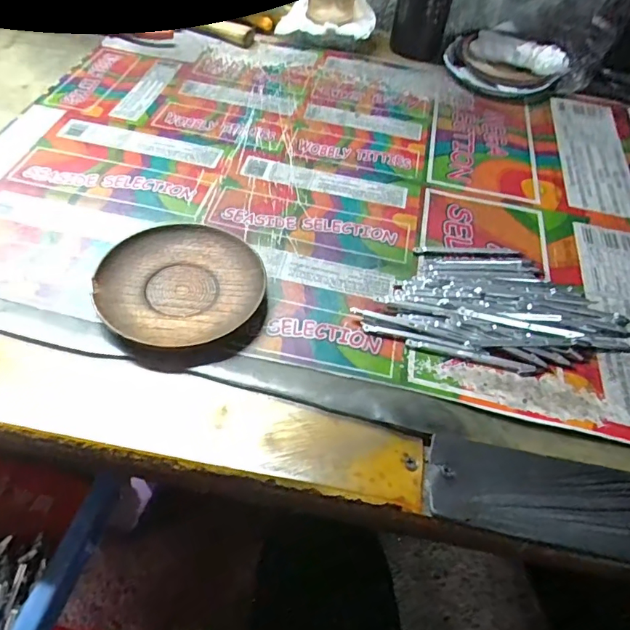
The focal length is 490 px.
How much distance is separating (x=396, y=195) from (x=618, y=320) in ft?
0.69

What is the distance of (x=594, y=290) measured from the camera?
401 millimetres

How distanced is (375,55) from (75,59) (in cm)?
35.9

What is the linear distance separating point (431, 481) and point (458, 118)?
0.42m

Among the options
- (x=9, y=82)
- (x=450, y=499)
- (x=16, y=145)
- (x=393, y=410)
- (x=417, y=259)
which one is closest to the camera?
(x=450, y=499)

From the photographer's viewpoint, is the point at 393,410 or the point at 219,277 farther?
the point at 219,277

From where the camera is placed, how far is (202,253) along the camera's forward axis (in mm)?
373

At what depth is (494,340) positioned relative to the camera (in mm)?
347

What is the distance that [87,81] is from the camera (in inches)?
20.54

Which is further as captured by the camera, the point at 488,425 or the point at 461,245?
the point at 461,245

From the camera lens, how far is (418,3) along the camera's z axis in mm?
584

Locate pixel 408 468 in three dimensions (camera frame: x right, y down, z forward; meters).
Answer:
(0.056, 0.092, 0.292)

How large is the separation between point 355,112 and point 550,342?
0.33m

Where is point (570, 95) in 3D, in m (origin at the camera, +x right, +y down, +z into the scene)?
(0.316, -0.271, 0.599)

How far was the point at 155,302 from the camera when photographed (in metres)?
0.34

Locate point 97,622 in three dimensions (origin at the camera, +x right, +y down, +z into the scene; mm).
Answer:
(-344, 486, 771)

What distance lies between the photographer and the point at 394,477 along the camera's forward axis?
0.945 ft

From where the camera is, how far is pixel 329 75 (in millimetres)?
575

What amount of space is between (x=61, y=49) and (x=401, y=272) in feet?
1.59

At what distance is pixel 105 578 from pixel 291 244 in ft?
2.34

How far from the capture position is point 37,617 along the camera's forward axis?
30.8 cm

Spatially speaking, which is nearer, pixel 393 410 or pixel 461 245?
pixel 393 410

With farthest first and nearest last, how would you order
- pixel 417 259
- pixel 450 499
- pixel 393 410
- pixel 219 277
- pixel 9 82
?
pixel 9 82, pixel 417 259, pixel 219 277, pixel 393 410, pixel 450 499
